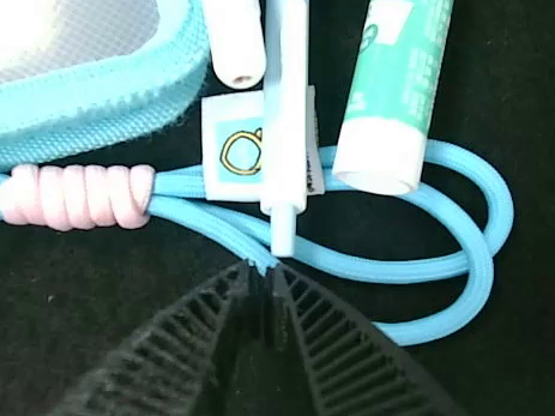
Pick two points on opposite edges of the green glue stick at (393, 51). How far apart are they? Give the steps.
Actual size: about 1.9 cm
Edges: (360, 45), (442, 61)
Apparent size = sqrt((442 - 360)^2 + (61 - 45)^2) = 84 px
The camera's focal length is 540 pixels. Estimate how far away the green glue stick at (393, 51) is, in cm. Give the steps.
Depth = focal length * actual size / apparent size = 540 * 1.9 / 84 = 12.2 cm
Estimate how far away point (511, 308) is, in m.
0.141
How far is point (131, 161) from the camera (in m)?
0.143
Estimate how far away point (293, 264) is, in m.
0.141
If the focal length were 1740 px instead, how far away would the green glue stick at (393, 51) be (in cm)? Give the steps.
Depth = focal length * actual size / apparent size = 1740 * 1.9 / 84 = 39.4 cm
